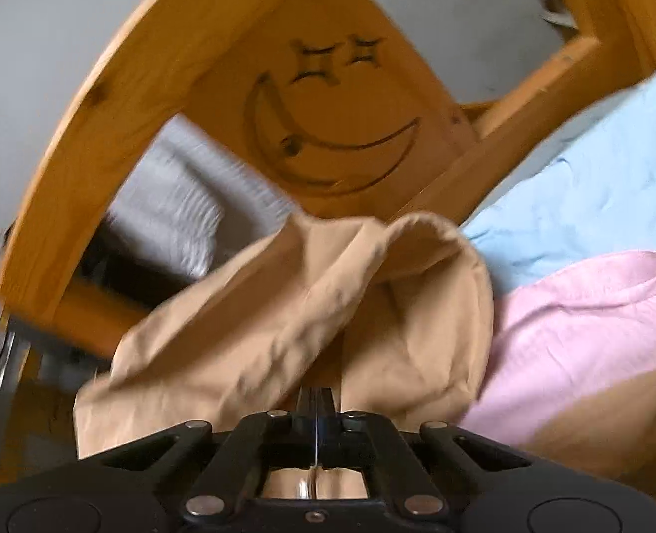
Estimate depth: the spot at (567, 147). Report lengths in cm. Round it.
18 centimetres.
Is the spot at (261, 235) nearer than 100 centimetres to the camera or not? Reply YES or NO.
YES.
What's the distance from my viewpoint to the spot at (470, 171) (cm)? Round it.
22 centimetres.
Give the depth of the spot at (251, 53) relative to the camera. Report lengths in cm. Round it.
16 centimetres.
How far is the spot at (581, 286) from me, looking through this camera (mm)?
143 millimetres.
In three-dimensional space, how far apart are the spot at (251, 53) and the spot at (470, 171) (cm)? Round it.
15 centimetres.
